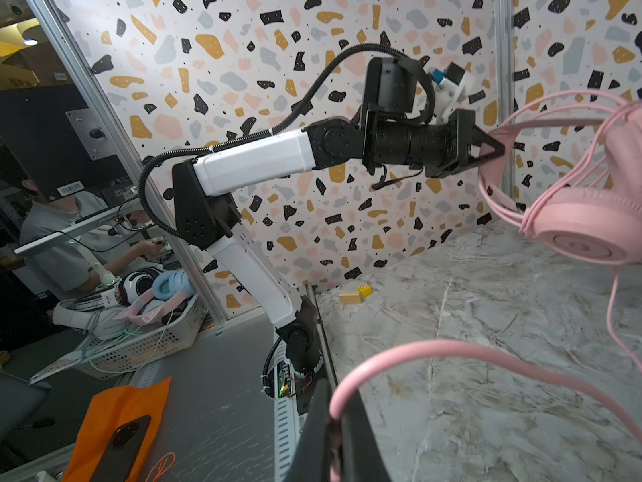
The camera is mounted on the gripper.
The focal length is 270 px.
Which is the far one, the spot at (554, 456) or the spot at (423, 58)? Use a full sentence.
Between the spot at (554, 456) and the spot at (423, 58), the one lying at greater depth is the spot at (423, 58).
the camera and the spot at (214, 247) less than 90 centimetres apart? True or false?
true
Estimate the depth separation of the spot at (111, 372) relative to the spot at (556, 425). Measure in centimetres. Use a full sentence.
With the spot at (556, 425) set to zero depth, the spot at (111, 372) sits at 40.3 centimetres.
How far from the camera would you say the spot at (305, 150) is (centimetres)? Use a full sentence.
Seen from the camera, the spot at (305, 150) lies at a depth of 36.0 centimetres.
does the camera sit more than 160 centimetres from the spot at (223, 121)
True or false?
false
